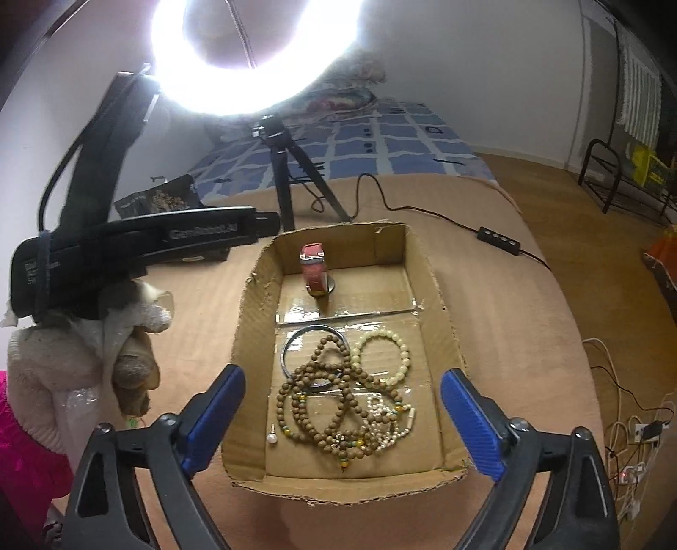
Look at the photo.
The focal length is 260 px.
Prompt: What's the camera's distance to the surface at (x=284, y=276) in cm?
Response: about 32.9 cm

Prompt: Assess if the surface at (x=341, y=96) is at a larger distance from the camera than the surface at (x=360, y=192).
Response: yes

Prompt: Which object lies further away from the lens, the surface at (x=519, y=254) or the surface at (x=257, y=96)?
Response: the surface at (x=519, y=254)

Prompt: Depth of the surface at (x=345, y=486) from the viewer in cm?
Response: about 15.6 cm

